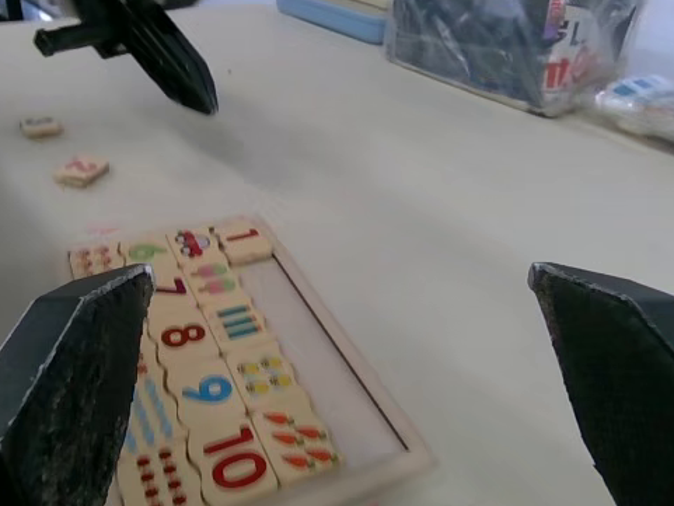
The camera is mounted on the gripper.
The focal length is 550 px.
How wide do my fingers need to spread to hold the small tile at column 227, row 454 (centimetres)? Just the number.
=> 2.6
